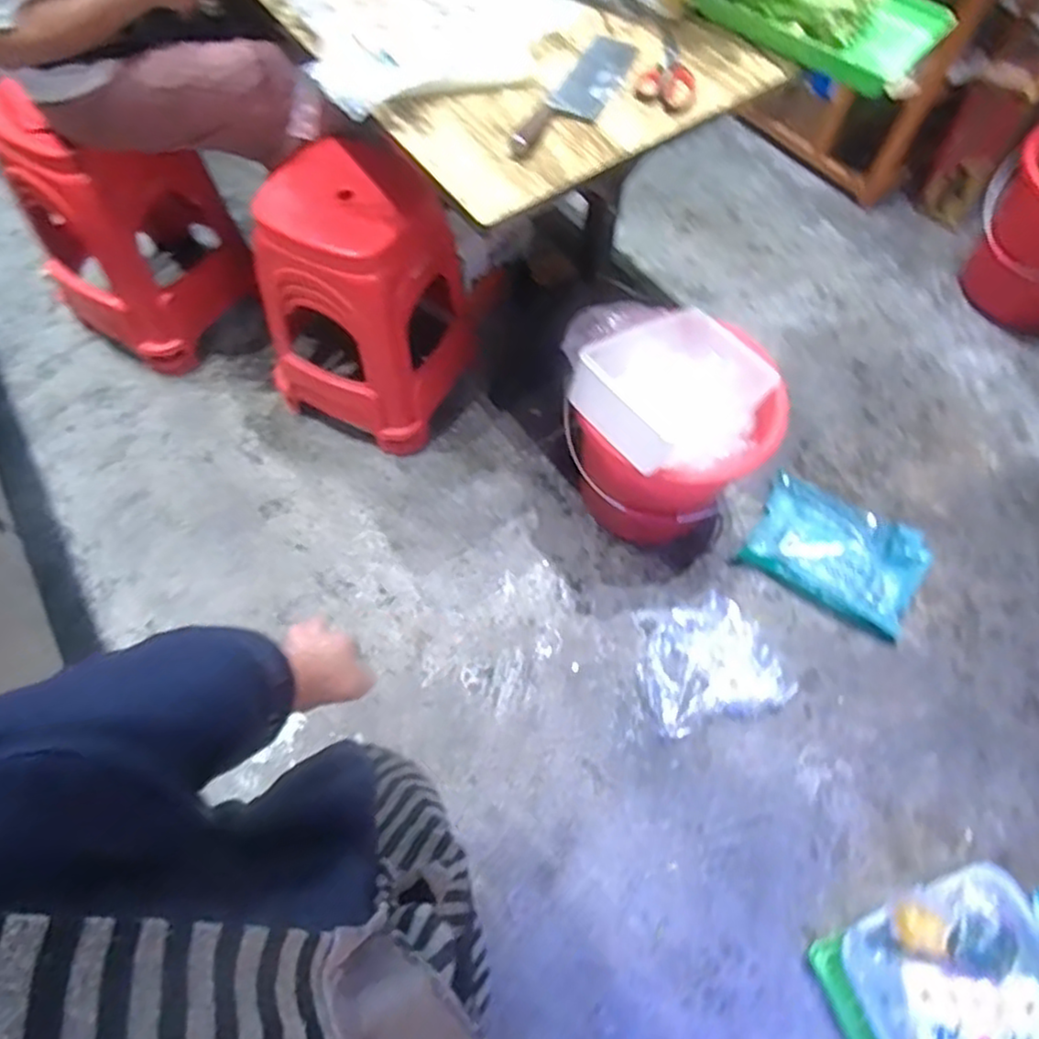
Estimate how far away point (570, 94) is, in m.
0.988
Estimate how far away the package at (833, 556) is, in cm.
142.9
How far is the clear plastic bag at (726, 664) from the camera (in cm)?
135.9
